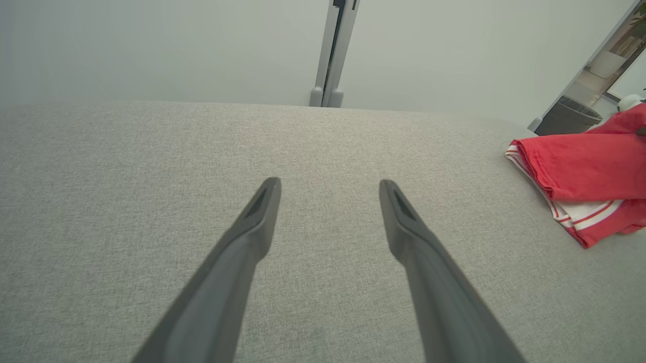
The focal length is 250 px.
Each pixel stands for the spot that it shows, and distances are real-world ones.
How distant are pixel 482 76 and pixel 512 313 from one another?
92.1 cm

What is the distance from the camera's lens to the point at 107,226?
206 mm

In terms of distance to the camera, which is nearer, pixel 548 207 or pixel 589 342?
pixel 589 342

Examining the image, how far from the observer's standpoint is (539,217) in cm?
33.2

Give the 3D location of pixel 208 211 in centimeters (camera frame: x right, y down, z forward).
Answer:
(-11.0, 3.7, 23.4)

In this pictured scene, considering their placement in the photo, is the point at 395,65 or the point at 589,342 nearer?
the point at 589,342

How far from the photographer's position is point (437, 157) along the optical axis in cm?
38.0

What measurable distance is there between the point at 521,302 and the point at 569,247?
0.471 ft

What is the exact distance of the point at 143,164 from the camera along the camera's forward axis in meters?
0.261

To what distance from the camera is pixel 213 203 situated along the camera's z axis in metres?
0.242

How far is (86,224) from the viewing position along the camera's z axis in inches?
8.01

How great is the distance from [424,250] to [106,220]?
26.1 cm

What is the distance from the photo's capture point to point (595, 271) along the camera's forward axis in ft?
0.949

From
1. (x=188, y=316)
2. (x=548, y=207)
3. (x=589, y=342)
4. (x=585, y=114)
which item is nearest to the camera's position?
(x=188, y=316)

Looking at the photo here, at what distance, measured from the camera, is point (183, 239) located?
0.692 ft

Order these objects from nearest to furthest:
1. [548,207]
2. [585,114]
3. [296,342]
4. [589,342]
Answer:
[296,342]
[589,342]
[548,207]
[585,114]

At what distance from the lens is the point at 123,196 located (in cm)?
22.9

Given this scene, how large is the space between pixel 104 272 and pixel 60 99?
0.316 meters

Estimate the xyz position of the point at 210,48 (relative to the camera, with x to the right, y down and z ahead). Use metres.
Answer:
(-0.298, -0.330, 0.640)

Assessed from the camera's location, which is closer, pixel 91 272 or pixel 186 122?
pixel 91 272

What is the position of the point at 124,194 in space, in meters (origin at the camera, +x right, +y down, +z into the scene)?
(-0.191, 0.021, 0.230)

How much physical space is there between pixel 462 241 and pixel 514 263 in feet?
0.208

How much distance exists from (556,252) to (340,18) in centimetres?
70.2
